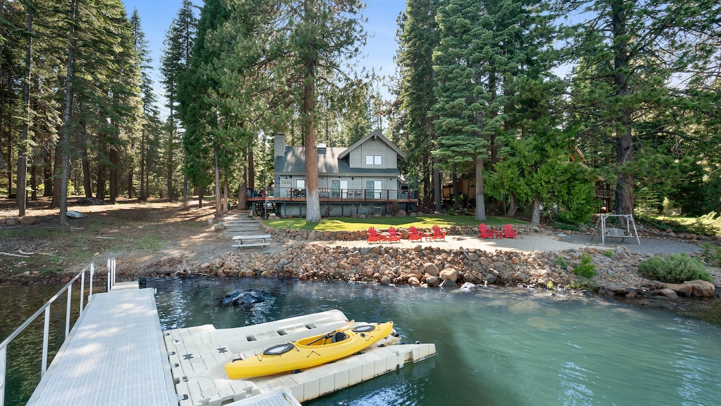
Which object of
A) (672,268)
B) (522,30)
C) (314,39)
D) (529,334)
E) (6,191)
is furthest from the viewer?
(6,191)

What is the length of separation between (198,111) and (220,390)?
84.2 feet

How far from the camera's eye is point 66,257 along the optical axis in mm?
16125

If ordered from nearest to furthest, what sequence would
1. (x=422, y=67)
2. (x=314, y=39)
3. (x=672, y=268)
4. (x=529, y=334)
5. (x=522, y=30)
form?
(x=529, y=334) → (x=672, y=268) → (x=314, y=39) → (x=522, y=30) → (x=422, y=67)

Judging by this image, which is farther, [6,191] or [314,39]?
[6,191]

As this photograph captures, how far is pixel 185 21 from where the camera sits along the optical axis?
31.7 m

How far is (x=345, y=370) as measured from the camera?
22.3ft

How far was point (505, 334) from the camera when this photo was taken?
31.2ft

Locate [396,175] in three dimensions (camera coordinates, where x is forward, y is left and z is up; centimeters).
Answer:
(3080, -332, 253)

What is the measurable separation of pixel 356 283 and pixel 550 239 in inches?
468

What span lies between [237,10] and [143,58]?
20.8 meters

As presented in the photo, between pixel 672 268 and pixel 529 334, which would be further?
pixel 672 268

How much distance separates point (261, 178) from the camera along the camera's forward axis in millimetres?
44156

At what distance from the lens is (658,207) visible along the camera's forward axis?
34.5m

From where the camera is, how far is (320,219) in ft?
79.8

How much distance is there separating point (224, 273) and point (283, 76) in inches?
457

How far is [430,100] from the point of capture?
3072 centimetres

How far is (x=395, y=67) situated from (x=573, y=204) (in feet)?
87.9

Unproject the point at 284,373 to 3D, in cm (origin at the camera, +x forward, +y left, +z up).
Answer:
(662, 149, -334)

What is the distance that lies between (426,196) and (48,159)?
33.7m

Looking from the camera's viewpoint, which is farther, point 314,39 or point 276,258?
point 314,39

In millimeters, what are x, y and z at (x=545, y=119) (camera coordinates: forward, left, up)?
(21953, -12034, 5440)

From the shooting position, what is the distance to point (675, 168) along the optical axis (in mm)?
18250
